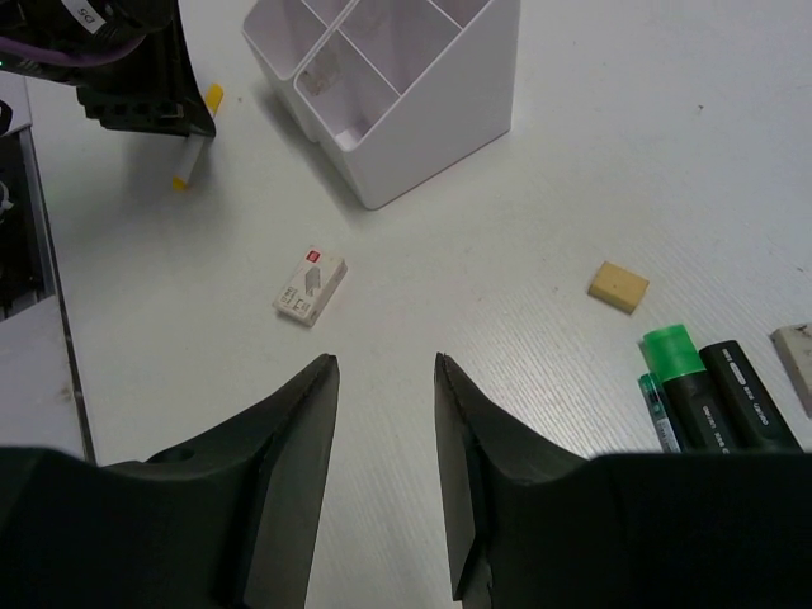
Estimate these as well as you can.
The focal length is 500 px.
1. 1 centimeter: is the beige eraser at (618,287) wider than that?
yes
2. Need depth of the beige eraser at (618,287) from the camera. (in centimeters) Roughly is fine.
It's 33 centimeters away.
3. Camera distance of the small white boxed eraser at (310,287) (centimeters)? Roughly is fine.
Depth: 36 centimeters.
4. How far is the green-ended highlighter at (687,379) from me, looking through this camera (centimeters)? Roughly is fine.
Approximately 29 centimeters.
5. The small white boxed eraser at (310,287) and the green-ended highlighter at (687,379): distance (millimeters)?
Around 253 millimeters.
